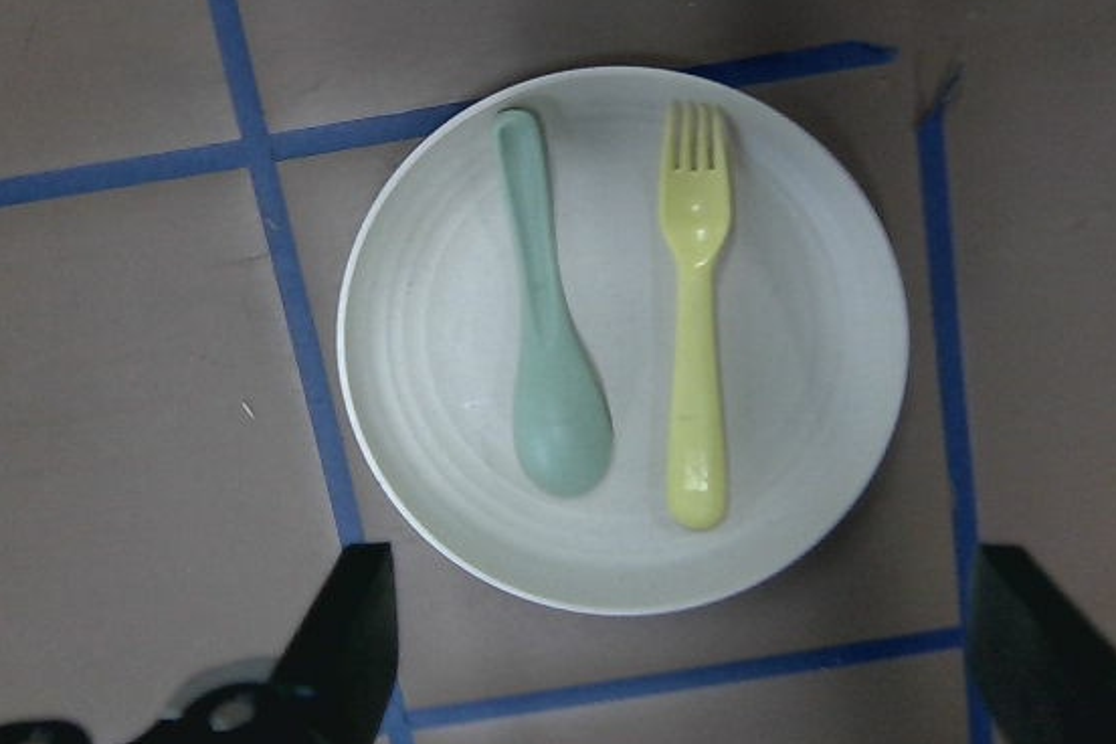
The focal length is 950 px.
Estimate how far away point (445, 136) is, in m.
0.320
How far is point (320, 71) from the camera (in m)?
0.337
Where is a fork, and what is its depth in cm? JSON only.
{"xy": [696, 328], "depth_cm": 34.6}
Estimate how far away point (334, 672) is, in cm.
10.4
